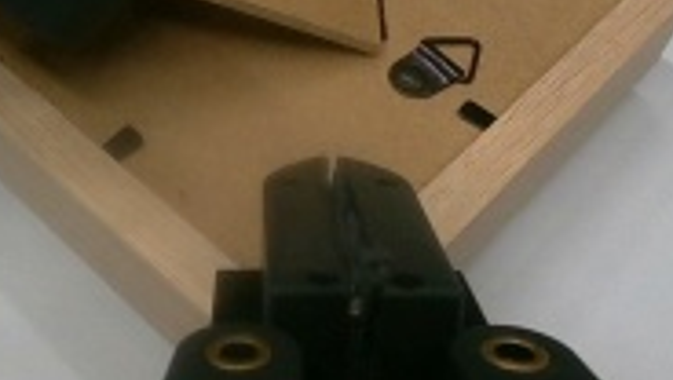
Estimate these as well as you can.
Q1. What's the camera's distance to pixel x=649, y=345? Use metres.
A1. 0.149 metres from the camera.

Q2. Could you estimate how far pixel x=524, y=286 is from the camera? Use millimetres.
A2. The depth is 154 millimetres.

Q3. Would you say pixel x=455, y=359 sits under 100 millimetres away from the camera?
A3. Yes

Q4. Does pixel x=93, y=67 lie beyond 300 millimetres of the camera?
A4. No

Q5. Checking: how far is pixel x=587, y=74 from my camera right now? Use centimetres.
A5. That's 14.5 centimetres.

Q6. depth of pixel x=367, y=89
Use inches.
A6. Maybe 5.6 inches.

